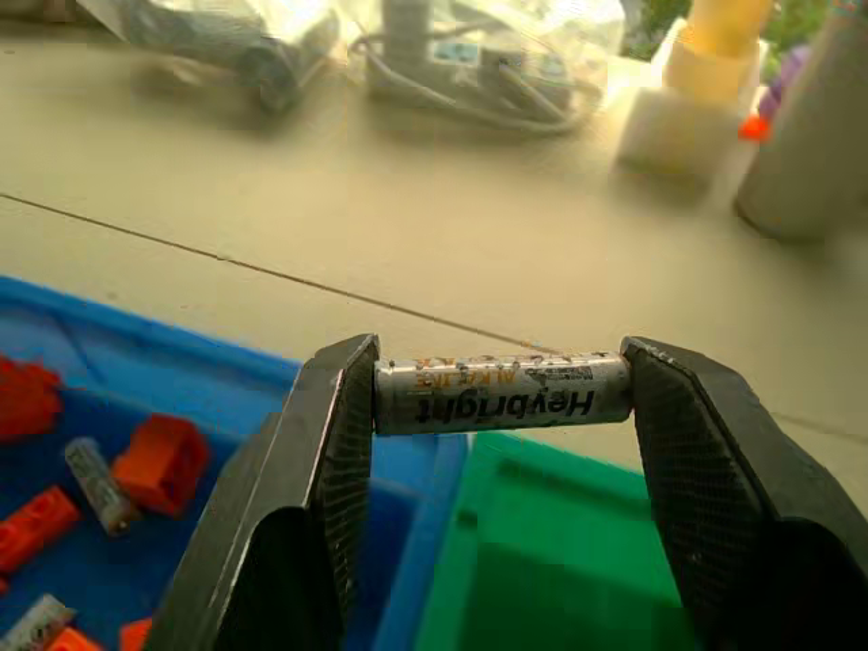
(1) How long is the battery at (502, 392) (millimeters)?
Solution: About 46 mm
(2) What width must the gripper clear to close on the battery at (502, 392) (millimeters)?
Solution: About 13 mm
(3) distance from the green bin at (544, 570) to the battery at (502, 392) (millimeters)?
Solution: About 119 mm
(4) Could you estimate how far the battery at (502, 392) is from the camera (millimeters)?
Solution: About 96 mm
